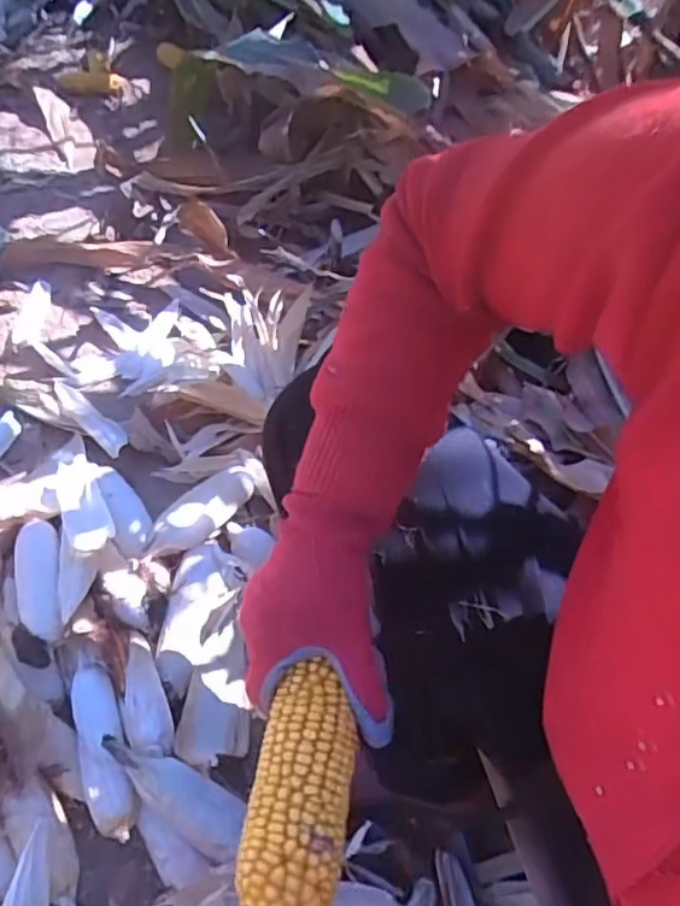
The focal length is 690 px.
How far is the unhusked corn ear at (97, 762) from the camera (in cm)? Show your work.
Edges: (82, 650), (118, 840)
Real span ≈ 18.9 cm
Span in the image = √((118 - 82)² + (840 - 650)²) = 193 px
Distance = focal length × real span / span in the image = 690 × 18.9 / 193 = 67.6 cm
